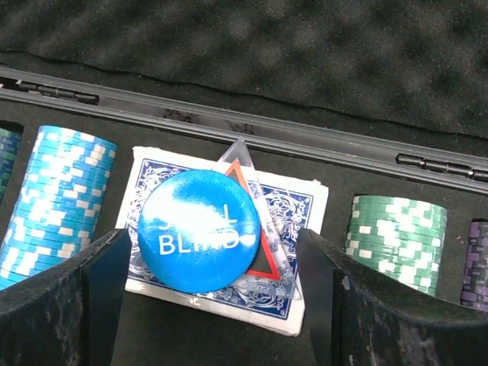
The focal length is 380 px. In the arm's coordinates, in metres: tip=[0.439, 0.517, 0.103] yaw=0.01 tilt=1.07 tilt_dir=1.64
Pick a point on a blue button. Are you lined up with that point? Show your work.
Blue button: at (198, 219)
Spot straight below the gripper: (214, 237)
Offset right in the image ≈ -0.007 m
Offset up in the image ≈ 0.007 m
Image right, in the arm's axes = (cos(yaw), sin(yaw)) = (cos(0.01), sin(0.01)) = (1.000, 0.010)
Image up, in the arm's axes = (-sin(yaw), cos(yaw)) = (-0.010, 1.000)
Move = offset right × image right + offset up × image up = -0.007 × (1.000, 0.010) + 0.007 × (-0.010, 1.000) = (-0.007, 0.007) m
Goal = tip + move = (0.439, 0.517) + (-0.007, 0.007) = (0.432, 0.524) m
Length of the move = √((-0.007)² + 0.007²) = 0.010 m
Lined up (within 0.02 m)? 0.010 < 0.02, so yes
